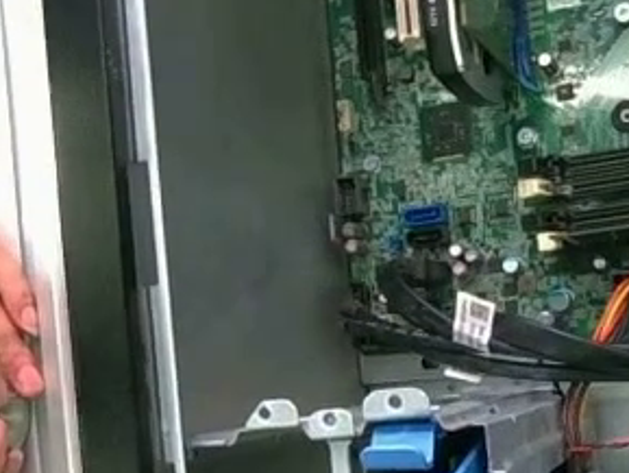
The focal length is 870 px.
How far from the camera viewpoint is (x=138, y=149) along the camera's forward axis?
0.761 ft

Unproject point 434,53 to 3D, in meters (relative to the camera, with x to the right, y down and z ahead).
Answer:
(0.039, -0.058, 0.286)

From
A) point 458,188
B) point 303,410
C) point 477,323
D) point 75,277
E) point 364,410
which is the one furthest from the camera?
point 458,188

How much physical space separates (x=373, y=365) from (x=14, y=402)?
0.200 metres

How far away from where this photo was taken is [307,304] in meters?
0.326

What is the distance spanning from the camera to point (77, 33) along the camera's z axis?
0.235m

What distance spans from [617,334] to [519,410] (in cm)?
6.2

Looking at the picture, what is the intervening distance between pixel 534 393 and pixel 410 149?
12.7 cm

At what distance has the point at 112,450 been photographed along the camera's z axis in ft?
0.719

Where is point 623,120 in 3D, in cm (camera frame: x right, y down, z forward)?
(11.5, -4.3, 31.9)

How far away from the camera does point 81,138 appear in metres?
0.231

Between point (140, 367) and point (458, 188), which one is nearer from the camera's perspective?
point (140, 367)

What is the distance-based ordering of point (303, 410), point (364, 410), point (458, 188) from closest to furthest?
1. point (364, 410)
2. point (303, 410)
3. point (458, 188)

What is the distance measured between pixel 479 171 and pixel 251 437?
163 millimetres

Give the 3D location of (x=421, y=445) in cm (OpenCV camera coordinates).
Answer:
(2.5, 4.9, 19.7)

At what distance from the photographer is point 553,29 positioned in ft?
1.102

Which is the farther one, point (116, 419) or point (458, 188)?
point (458, 188)

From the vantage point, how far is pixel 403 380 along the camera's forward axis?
0.360 metres

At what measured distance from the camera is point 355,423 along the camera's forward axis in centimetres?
20.6

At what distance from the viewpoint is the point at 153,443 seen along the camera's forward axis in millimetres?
219

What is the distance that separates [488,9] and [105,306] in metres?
0.166

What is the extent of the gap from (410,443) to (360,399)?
0.537 feet

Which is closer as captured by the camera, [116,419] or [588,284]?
[116,419]
